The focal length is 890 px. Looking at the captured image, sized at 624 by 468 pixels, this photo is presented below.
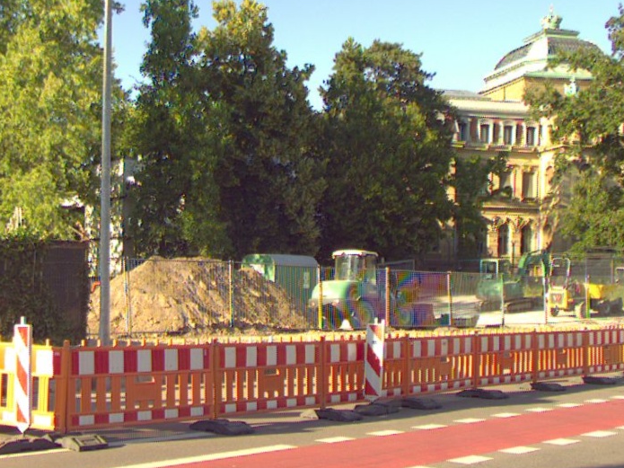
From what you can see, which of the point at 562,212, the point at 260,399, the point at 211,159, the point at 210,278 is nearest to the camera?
the point at 260,399

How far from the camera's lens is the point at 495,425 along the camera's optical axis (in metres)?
11.7

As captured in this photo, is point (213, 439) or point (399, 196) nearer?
point (213, 439)

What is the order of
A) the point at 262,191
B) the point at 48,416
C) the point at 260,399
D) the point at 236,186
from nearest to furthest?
the point at 48,416 → the point at 260,399 → the point at 236,186 → the point at 262,191

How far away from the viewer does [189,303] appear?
2393cm

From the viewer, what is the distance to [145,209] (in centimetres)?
4695

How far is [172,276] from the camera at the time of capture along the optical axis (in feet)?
82.3

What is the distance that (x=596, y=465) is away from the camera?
883cm

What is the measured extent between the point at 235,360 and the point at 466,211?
7420 centimetres

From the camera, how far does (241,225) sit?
5181cm

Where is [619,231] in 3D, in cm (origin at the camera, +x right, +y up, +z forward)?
(2422, 2, 7821)

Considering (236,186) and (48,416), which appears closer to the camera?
(48,416)

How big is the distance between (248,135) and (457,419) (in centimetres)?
4165

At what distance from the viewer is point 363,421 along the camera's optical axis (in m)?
11.8

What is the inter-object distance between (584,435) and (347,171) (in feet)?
145

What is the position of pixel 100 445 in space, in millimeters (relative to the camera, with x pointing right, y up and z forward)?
(-2218, -2149, 9072)

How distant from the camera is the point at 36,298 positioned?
1558 cm

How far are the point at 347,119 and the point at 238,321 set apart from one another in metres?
33.9

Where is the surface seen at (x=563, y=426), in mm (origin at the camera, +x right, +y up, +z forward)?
(3051, -2313, 11699)

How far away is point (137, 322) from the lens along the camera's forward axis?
2268 cm

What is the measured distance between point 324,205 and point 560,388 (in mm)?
36718

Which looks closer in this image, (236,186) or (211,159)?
(211,159)

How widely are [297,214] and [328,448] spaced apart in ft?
137
